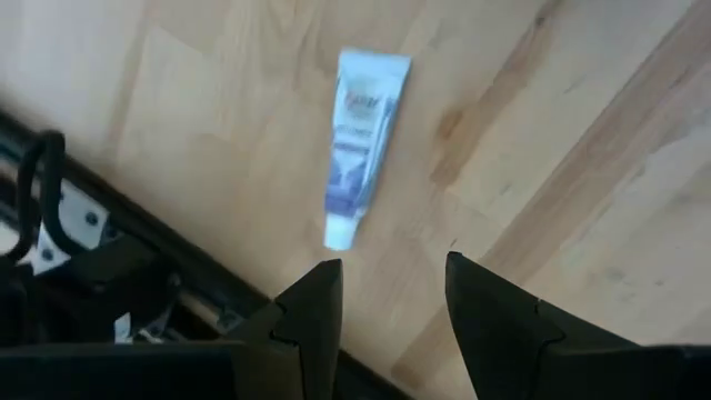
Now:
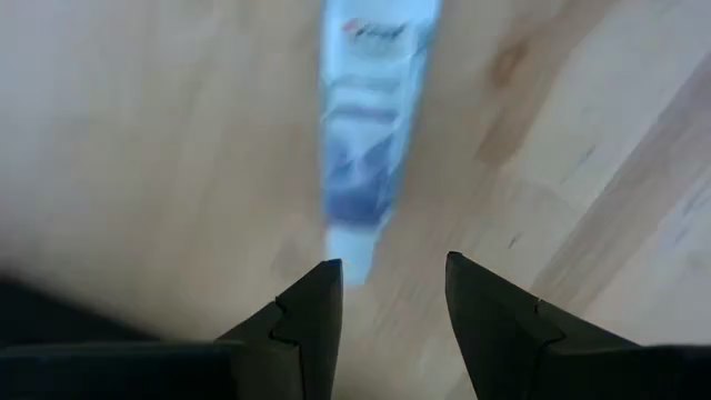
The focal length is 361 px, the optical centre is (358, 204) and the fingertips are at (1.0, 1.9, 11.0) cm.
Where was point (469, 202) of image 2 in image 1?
[424, 211]
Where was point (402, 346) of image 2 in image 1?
[377, 307]
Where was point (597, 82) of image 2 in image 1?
[511, 141]
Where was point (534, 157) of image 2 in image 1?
[469, 186]
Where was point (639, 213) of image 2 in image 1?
[545, 235]
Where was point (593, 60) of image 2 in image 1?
[508, 126]
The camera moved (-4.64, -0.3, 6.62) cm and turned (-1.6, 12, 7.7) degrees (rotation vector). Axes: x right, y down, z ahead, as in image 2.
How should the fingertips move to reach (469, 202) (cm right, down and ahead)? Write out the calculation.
Same point in image 1: (424, 211)
Lens distortion: small
Without the rotation = (424, 211) rotated by (1.6, -12, -7.7) degrees = (348, 197)
Parallax in x = 348 − 469 = -121 px
Pixels from centre = 348 − 358 = -10 px
Depth = (focal length × move right − pixels from centre × move ahead) ÷ parallax = (361 × (-4.64) − (-10) × 6.62) ÷ (-121) = (-1675.04 − (-66.2)) ÷ (-121) = -1608.84 ÷ (-121) = 13.3 cm
Right of the camera = (x − centre x) × depth ÷ focal length = (469 − 358) × 13.3 ÷ 361 = 4.1 cm
Down from the camera = (y − centre y) × depth ÷ focal length = (202 − 204) × 13.3 ÷ 361 = -0.1 cm
From the fingertips = (right, down, depth) − fingertips = (4.1, -0.1, 13.3) − (1.0, 1.9, 11.0) = (3.1, -2.0, 2.3) cm
Between the fingers? no
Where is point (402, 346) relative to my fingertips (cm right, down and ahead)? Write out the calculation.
Same point in image 1: (377, 307)
Lens distortion: small
Without the rotation = (377, 307) rotated by (1.6, -12, -7.7) degrees = (314, 298)
Parallax in x = 314 − 402 = -88 px
Pixels from centre = 314 − 358 = -44 px
Depth = (focal length × move right − pixels from centre × move ahead) ÷ parallax = (361 × (-4.64) − (-44) × 6.62) ÷ (-88) = (-1675.04 − (-291.28)) ÷ (-88) = -1383.76 ÷ (-88) = 15.7 cm
Right of the camera = (x − centre x) × depth ÷ focal length = (402 − 358) × 15.7 ÷ 361 = 1.9 cm
Down from the camera = (y − centre y) × depth ÷ focal length = (346 − 204) × 15.7 ÷ 361 = 6.2 cm
From the fingertips = (right, down, depth) − fingertips = (1.9, 6.2, 15.7) − (1.0, 1.9, 11.0) = (0.9, 4.3, 4.7) cm
Between the fingers? no
